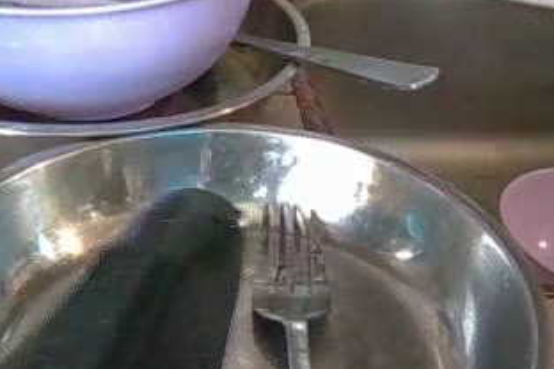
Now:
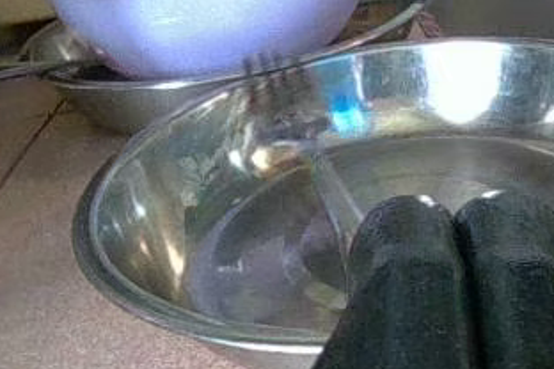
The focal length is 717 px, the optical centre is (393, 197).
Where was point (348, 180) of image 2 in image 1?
hidden
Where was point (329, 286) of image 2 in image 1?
out of view
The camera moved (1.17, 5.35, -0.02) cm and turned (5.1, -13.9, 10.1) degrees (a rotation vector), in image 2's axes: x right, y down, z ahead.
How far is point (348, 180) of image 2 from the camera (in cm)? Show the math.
In image 1: hidden, so can't triangulate
Estimated depth ~ 23.5 cm
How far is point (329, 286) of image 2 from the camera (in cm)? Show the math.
In image 1: out of view, so can't triangulate
Estimated depth ~ 19.7 cm
